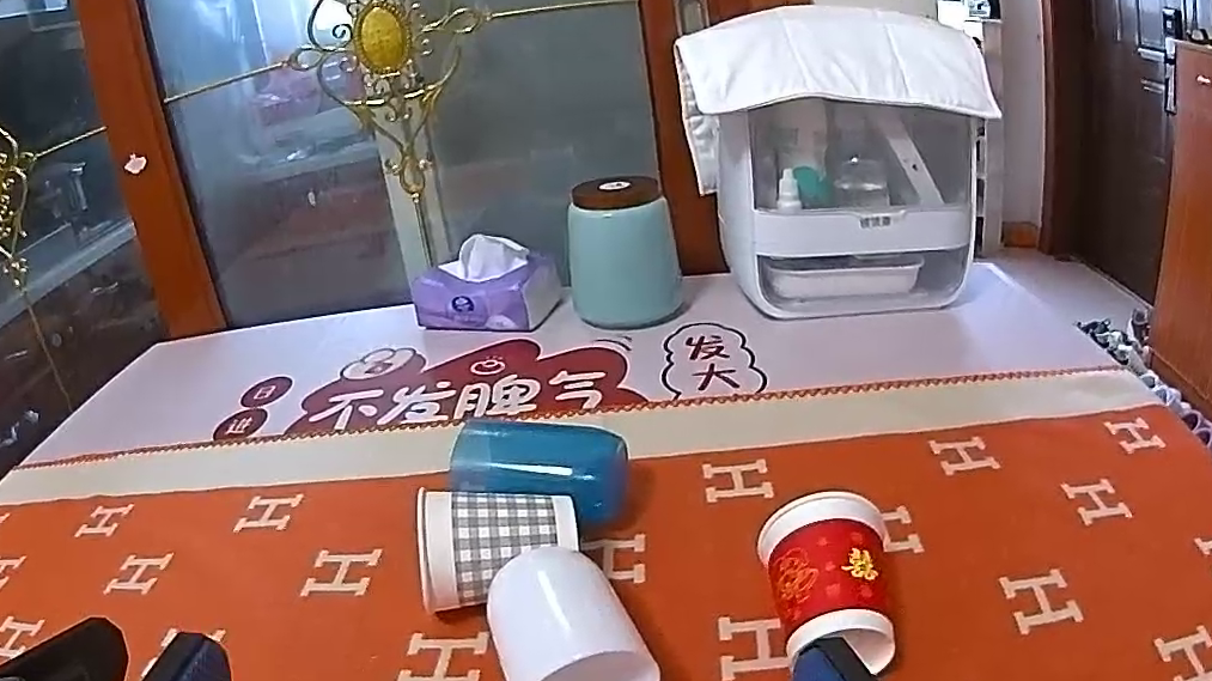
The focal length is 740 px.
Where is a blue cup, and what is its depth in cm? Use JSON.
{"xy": [540, 466], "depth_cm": 46.8}
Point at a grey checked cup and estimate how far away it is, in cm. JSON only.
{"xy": [491, 543], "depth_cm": 41.0}
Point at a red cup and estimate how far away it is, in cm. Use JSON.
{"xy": [824, 572], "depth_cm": 33.7}
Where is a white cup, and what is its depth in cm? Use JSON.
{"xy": [568, 640], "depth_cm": 33.2}
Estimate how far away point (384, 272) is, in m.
0.968
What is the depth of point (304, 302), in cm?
99.1
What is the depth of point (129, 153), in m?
0.854
